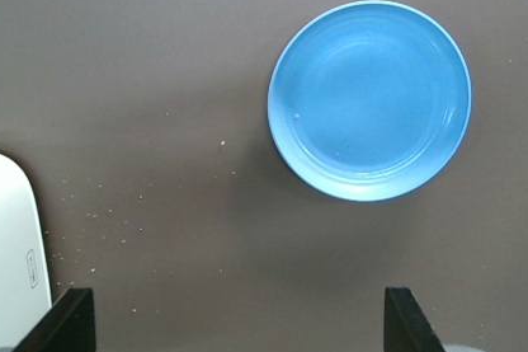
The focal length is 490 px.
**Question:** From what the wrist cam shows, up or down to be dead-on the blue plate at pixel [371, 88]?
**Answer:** Up

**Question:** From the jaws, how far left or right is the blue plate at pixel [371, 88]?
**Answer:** 10.9 cm to the right

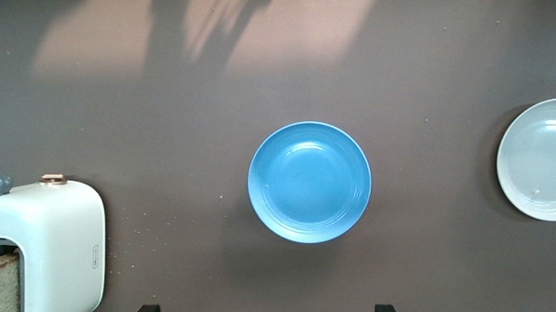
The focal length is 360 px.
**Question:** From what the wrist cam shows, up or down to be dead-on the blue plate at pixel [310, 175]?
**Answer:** Up

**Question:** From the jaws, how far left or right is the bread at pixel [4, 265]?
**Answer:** 34.5 cm to the left

